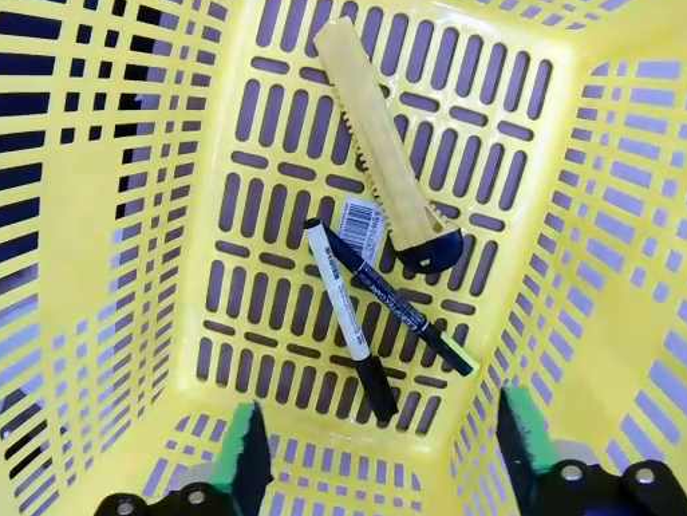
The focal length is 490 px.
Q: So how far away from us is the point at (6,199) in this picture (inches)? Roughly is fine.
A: 5in
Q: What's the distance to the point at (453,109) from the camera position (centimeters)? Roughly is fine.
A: 25cm
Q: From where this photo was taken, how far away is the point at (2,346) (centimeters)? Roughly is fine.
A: 14cm
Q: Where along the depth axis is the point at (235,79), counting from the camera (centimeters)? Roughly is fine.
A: 25cm
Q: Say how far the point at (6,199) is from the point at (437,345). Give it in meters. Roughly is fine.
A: 0.23m
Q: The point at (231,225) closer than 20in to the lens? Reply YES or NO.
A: YES
